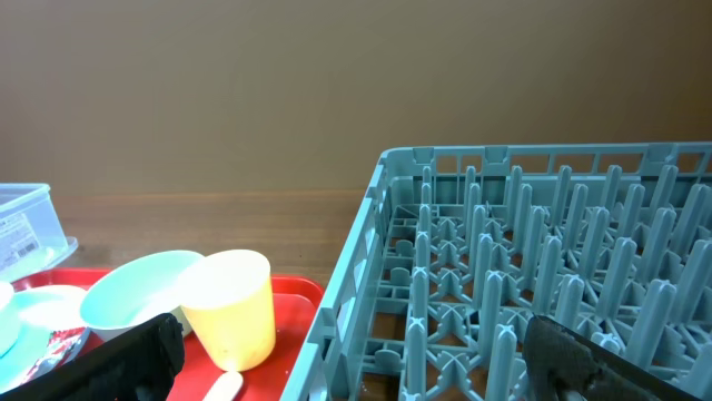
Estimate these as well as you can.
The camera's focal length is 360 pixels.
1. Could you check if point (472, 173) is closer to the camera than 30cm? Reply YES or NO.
NO
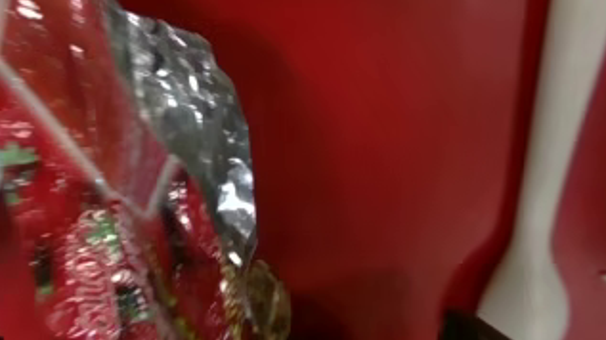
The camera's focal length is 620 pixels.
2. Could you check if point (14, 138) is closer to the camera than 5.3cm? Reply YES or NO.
NO
